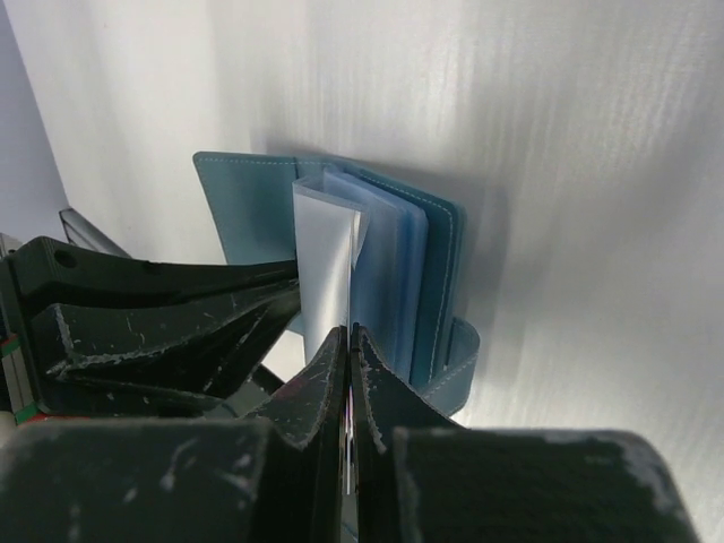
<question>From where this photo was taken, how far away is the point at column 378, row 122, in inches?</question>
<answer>6.7 inches</answer>
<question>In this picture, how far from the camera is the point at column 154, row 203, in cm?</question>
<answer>37.2 centimetres</answer>
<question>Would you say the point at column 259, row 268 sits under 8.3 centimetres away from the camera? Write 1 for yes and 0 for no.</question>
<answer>0</answer>
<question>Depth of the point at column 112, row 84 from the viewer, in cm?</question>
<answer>34.9 centimetres</answer>
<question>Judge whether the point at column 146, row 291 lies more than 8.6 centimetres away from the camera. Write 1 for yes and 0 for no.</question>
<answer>1</answer>
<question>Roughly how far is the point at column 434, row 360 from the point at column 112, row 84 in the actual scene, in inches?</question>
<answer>13.5 inches</answer>
